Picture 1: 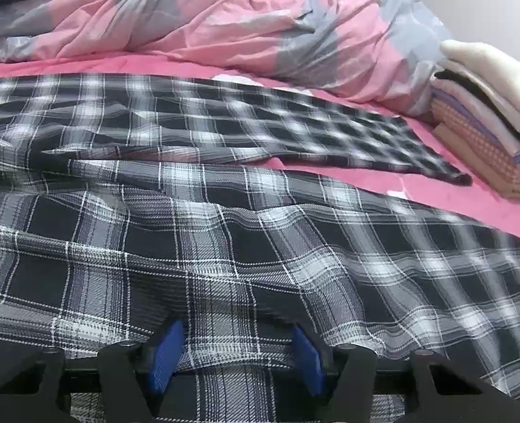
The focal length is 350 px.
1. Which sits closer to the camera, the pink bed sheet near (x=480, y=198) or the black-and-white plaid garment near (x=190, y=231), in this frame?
The black-and-white plaid garment.
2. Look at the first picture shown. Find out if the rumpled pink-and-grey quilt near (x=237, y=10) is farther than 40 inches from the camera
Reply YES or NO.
NO.
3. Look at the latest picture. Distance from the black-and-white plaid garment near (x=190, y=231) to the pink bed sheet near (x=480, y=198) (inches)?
17.1 inches.
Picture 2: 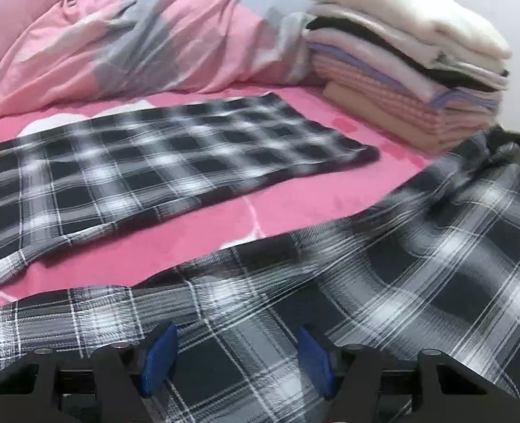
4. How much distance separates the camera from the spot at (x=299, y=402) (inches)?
5.1 inches.
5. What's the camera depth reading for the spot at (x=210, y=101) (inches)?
18.1 inches.
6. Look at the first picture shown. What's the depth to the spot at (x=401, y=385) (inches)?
3.2 inches.
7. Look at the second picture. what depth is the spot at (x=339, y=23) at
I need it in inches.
18.3 inches.
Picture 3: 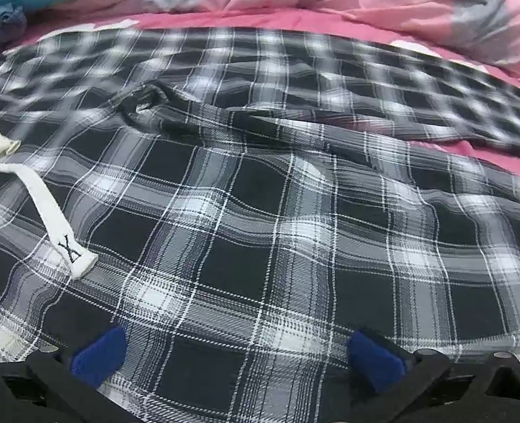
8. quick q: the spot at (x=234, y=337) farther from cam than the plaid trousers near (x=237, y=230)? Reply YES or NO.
NO.
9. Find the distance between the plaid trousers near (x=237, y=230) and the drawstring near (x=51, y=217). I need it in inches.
4.2 inches.
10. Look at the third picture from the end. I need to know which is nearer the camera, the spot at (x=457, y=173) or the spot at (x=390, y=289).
The spot at (x=390, y=289).
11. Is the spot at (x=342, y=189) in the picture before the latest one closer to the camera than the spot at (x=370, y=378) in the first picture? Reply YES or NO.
NO.
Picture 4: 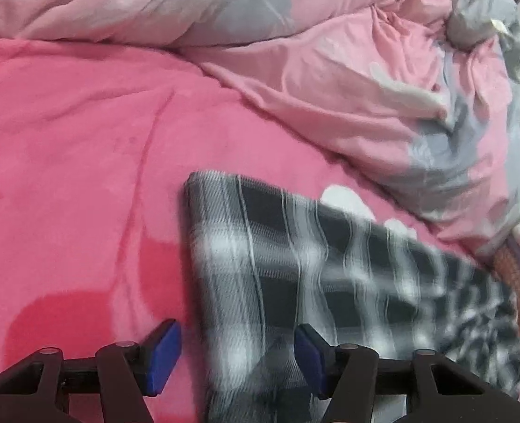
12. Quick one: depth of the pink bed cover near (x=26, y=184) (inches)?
5.1 inches.
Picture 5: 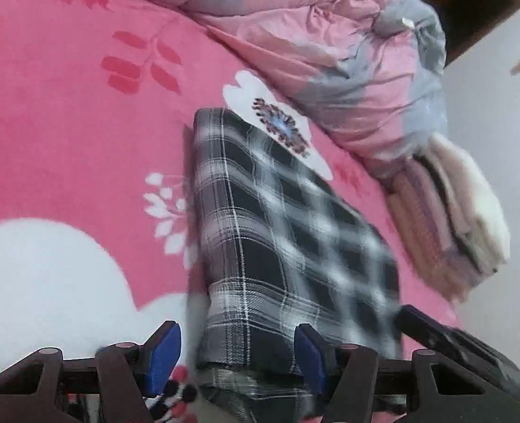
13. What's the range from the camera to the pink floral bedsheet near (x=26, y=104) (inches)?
7.8 inches.
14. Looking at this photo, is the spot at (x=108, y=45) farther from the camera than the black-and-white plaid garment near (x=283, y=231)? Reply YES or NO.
YES.
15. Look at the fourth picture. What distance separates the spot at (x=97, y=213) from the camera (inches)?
5.7 inches.
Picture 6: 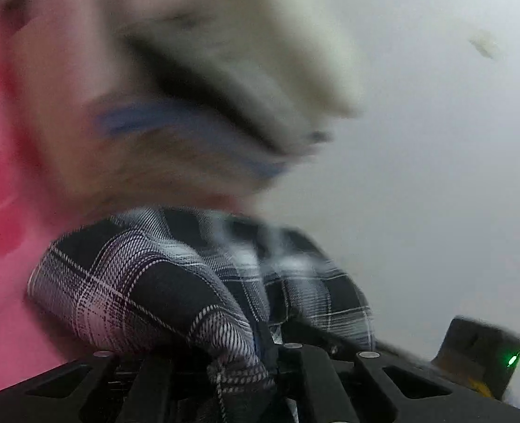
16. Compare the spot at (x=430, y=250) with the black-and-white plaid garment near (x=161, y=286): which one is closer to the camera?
The black-and-white plaid garment near (x=161, y=286).
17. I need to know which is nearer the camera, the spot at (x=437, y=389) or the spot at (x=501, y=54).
The spot at (x=437, y=389).
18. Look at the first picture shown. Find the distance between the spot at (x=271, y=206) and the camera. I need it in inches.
9.4 inches.
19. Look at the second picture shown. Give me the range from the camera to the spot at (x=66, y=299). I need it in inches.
5.9 inches.
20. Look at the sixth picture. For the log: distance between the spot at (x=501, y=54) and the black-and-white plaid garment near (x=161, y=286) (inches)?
52.7 inches.
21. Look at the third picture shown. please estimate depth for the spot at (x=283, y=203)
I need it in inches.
7.5 inches.
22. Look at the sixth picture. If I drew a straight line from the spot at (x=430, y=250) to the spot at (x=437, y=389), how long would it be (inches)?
40.7 inches.
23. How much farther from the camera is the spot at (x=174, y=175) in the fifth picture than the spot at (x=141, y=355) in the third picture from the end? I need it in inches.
7.1 inches.
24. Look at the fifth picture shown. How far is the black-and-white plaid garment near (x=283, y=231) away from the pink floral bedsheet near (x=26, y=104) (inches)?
8.4 inches.
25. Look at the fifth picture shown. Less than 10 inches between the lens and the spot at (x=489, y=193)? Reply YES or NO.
NO.
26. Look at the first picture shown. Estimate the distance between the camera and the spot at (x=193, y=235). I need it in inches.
7.7 inches.
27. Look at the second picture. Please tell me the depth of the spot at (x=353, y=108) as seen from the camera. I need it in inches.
21.0 inches.
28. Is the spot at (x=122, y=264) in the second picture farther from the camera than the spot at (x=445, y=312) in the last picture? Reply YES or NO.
NO.
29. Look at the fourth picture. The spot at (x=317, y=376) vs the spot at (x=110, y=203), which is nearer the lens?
The spot at (x=317, y=376).
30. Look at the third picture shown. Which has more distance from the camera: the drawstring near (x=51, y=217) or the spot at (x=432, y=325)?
The drawstring near (x=51, y=217).
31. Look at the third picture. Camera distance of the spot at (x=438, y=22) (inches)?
18.3 inches.
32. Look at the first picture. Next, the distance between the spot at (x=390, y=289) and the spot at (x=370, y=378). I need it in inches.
5.5 inches.
